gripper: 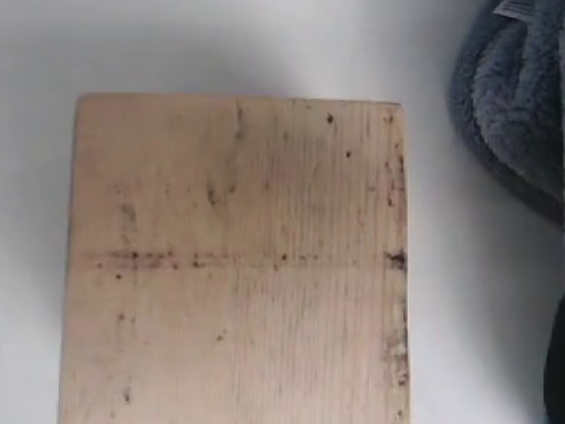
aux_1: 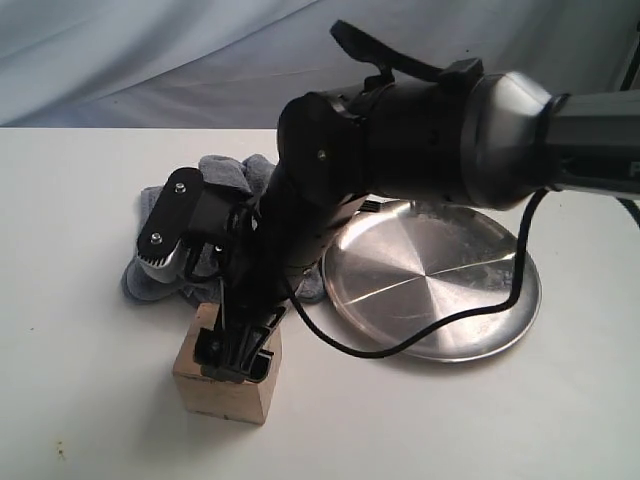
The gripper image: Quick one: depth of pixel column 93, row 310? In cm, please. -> I'd estimate 15.4 cm.
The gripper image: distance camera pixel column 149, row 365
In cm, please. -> 15.4 cm.
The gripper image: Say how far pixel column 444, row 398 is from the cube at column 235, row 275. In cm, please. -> Roughly 11.8 cm.
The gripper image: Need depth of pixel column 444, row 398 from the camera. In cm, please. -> Roughly 24.4 cm.
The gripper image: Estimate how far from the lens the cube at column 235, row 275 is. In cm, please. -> About 15.8 cm.
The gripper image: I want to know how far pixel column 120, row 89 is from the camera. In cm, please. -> 23.4 cm.
